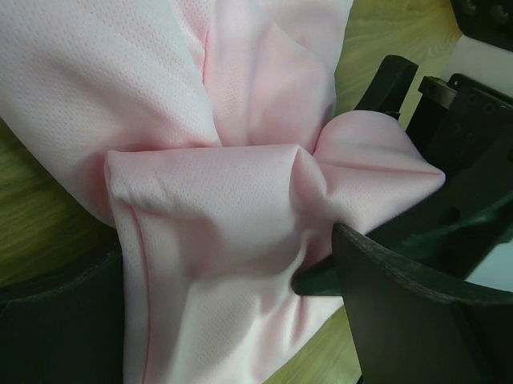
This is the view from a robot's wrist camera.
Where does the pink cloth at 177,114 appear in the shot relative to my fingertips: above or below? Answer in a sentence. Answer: The pink cloth at 177,114 appears above the fingertips in the shot.
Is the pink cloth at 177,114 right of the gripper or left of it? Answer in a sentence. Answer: To reach the pink cloth at 177,114, the hand has to go left.
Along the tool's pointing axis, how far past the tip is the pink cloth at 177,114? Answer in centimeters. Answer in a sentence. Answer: Only counting the approach direction, the pink cloth at 177,114 is forward of the fingertip plane by 1.1 centimeters.
